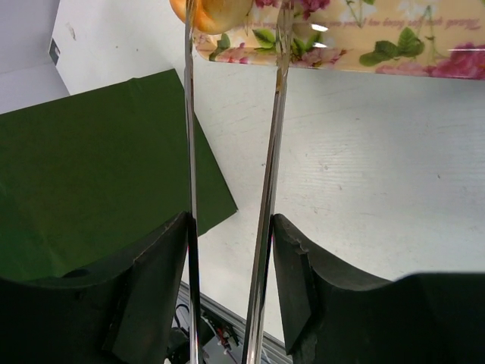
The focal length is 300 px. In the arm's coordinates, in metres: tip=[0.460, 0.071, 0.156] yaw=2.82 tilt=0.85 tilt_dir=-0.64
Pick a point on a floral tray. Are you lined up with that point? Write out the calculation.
Floral tray: at (379, 45)
Going straight down, the gripper lands at: (369, 133)
Error right in the image ~ -0.008 m, ignoring height (the point only appears right of the landing spot because of the viewpoint)
Error up in the image ~ 0.061 m
Image right, in the arm's axes = (cos(yaw), sin(yaw)) = (cos(2.82), sin(2.82)) = (-0.949, 0.316)
Image up, in the arm's axes = (-sin(yaw), cos(yaw)) = (-0.316, -0.949)
Move = error right * image right + error up * image up = -0.008 * (-0.949, 0.316) + 0.061 * (-0.316, -0.949) = (-0.012, -0.060) m
Goal = tip + move = (0.460, 0.071) + (-0.012, -0.060) = (0.448, 0.011) m
Length of the move = sqrt((-0.012)**2 + (-0.060)**2) = 0.061 m
Lined up (within 0.02 m)? 0.061 >= 0.02, so no
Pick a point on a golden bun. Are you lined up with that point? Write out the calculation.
Golden bun: at (216, 11)
Going straight down, the gripper lands at: (369, 133)
Error right in the image ~ -0.126 m
Error up in the image ~ 0.072 m
Image right, in the arm's axes = (cos(yaw), sin(yaw)) = (cos(2.82), sin(2.82)) = (-0.949, 0.316)
Image up, in the arm's axes = (-sin(yaw), cos(yaw)) = (-0.316, -0.949)
Move = error right * image right + error up * image up = -0.126 * (-0.949, 0.316) + 0.072 * (-0.316, -0.949) = (0.097, -0.108) m
Goal = tip + move = (0.460, 0.071) + (0.097, -0.108) = (0.557, -0.037) m
Length of the move = sqrt(0.097**2 + (-0.108)**2) = 0.145 m
Lined up (within 0.02 m)? 0.145 >= 0.02, so no
